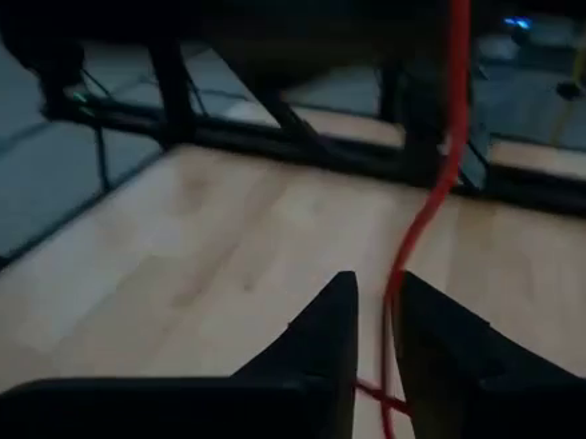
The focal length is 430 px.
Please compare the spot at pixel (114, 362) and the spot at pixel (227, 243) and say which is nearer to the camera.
spot at pixel (114, 362)
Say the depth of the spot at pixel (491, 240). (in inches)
18.1
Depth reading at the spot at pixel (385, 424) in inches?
11.9
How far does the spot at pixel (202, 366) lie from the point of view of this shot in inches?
13.9
